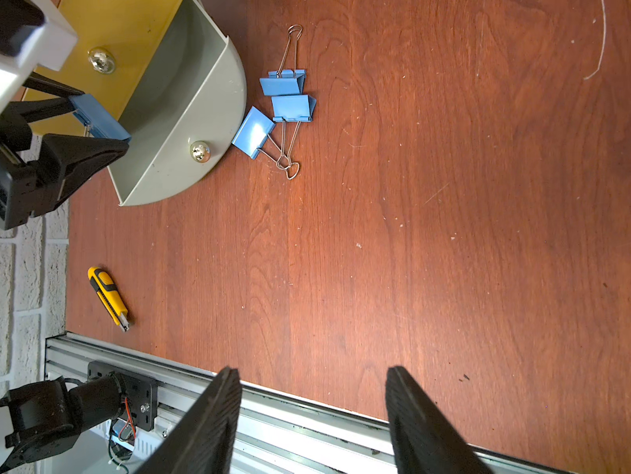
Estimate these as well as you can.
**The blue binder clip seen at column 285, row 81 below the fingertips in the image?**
No.

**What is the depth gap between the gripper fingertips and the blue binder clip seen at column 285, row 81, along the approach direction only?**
28.2 cm.

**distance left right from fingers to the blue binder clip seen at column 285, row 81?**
Left 3.7 cm.

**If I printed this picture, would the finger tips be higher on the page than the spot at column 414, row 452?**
Yes.

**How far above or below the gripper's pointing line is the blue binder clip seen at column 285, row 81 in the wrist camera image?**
Up 9.7 cm.

